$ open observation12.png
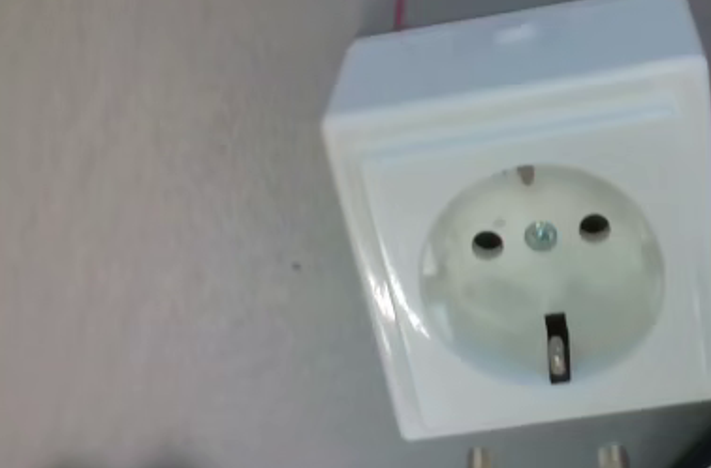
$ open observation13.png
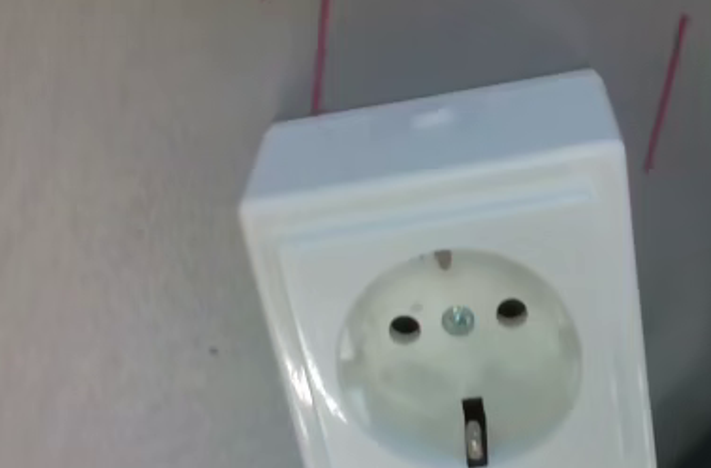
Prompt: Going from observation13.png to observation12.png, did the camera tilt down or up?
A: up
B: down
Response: B

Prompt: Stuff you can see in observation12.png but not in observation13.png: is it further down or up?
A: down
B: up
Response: A

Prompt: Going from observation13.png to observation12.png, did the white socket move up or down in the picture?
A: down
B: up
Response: B

